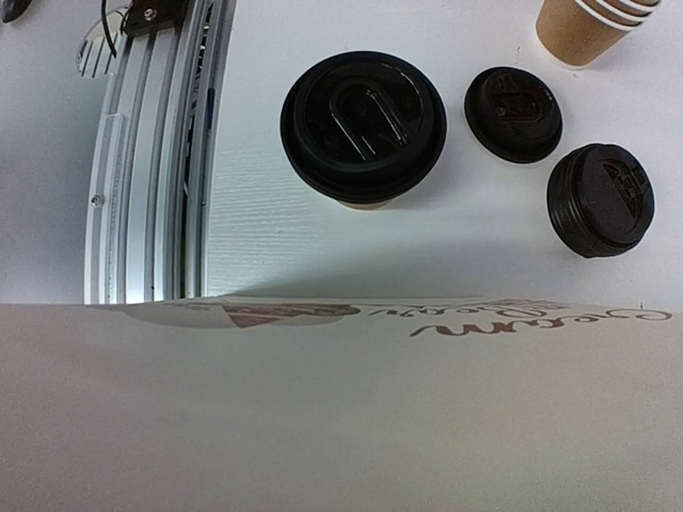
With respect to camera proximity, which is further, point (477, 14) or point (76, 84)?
point (76, 84)

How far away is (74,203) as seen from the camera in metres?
0.29

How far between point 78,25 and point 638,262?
663 mm

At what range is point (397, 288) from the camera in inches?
10.59

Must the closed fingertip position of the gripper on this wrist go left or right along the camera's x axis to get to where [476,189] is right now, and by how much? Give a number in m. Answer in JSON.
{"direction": "right", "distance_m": 0.112}

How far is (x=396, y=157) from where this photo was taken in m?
0.17

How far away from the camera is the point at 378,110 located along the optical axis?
17.1cm

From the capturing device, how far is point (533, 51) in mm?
274

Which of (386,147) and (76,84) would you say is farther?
(76,84)

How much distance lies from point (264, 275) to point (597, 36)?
0.34m

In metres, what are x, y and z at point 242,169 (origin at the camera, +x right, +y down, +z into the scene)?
(-0.074, -0.071, 0.286)

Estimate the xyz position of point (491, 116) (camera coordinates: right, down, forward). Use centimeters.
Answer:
(12.4, -11.0, 25.6)

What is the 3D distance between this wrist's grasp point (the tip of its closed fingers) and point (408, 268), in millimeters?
190

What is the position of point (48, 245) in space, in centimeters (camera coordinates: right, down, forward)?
(-28.4, -1.1, 29.0)

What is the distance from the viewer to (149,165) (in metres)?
0.28

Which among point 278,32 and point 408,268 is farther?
point 278,32

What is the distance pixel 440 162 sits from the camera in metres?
0.27

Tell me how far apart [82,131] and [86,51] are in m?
0.11

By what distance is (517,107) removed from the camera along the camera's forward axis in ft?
0.83

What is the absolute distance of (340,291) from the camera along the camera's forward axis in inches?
10.71

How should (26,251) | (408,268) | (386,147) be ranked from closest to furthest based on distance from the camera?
(386,147) → (408,268) → (26,251)

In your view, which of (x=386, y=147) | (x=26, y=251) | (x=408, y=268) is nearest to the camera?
(x=386, y=147)

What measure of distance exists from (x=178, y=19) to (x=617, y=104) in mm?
442

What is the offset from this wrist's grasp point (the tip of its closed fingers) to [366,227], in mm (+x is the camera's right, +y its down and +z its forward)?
(25, -74, 181)

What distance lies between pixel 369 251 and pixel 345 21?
0.700 ft

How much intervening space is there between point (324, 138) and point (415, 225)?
123 mm
